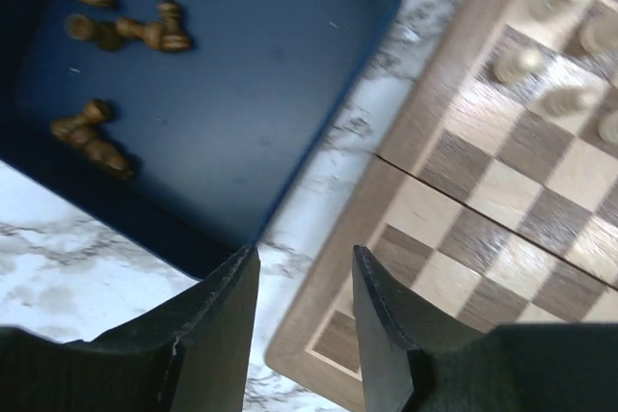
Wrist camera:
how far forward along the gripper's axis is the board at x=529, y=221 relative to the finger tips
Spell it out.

five centimetres

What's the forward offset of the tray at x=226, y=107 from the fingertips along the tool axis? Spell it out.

twelve centimetres

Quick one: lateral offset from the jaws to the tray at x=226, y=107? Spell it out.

left five centimetres

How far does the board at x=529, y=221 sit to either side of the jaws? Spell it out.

right twelve centimetres

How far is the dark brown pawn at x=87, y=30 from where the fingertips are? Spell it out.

eighteen centimetres

